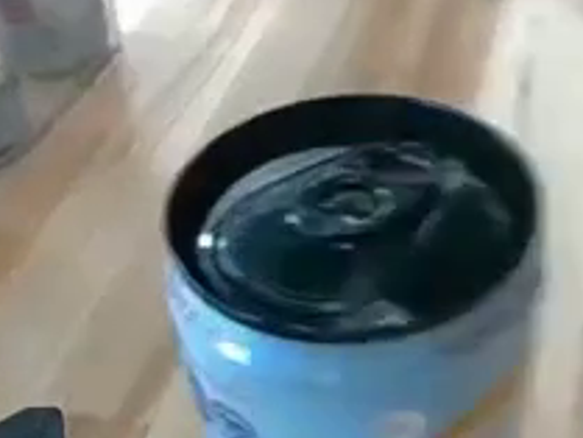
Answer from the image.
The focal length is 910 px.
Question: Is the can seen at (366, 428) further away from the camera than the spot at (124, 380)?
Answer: no

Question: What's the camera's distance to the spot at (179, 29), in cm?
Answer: It's about 50.5 centimetres away.

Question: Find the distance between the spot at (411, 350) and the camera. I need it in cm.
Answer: Maybe 10.6 centimetres.

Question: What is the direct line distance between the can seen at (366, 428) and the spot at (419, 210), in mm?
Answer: Estimated: 29 millimetres.

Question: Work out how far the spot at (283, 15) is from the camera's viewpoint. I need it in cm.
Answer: Its depth is about 50.5 centimetres.

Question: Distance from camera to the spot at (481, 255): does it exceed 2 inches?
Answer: yes

